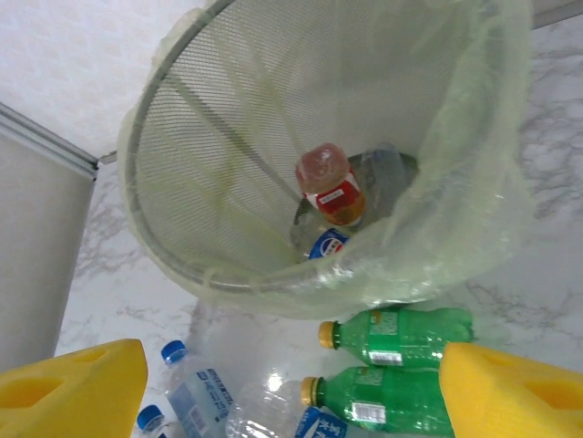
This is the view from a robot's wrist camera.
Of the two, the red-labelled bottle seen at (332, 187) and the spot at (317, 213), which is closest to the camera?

The red-labelled bottle seen at (332, 187).

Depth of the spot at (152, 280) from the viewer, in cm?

About 60.6 cm.

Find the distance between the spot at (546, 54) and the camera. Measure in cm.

About 45.6 cm.

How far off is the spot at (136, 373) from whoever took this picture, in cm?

About 8.9 cm.

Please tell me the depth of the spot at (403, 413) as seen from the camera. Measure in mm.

About 333 mm.

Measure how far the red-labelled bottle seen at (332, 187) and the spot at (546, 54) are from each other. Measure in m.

About 0.349 m.

